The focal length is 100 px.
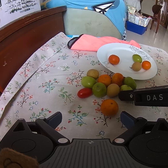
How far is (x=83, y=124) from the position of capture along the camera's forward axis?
0.552 ft

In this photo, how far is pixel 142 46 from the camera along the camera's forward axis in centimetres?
37.6

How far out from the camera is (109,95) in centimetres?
19.4

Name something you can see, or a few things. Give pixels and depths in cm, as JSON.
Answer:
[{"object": "plate", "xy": [149, 76], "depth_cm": 22.1}, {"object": "lone orange", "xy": [109, 107], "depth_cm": 16.1}]

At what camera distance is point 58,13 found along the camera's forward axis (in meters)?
0.364

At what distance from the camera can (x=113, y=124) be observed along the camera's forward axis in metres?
0.163

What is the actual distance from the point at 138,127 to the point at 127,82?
5.66 inches

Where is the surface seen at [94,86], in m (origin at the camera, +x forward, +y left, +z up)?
(0.191, -0.021, -0.005)

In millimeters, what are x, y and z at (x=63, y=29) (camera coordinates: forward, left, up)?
(461, 118, 302)

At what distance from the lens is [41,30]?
0.311 m

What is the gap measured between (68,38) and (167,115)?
0.490 metres

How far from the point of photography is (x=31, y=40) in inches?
11.19

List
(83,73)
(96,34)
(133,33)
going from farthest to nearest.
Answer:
(133,33), (96,34), (83,73)

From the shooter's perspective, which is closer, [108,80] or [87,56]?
[108,80]

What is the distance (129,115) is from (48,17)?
1.445ft

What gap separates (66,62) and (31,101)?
158mm

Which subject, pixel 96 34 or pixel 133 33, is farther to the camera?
pixel 133 33

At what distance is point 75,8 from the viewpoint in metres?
0.383
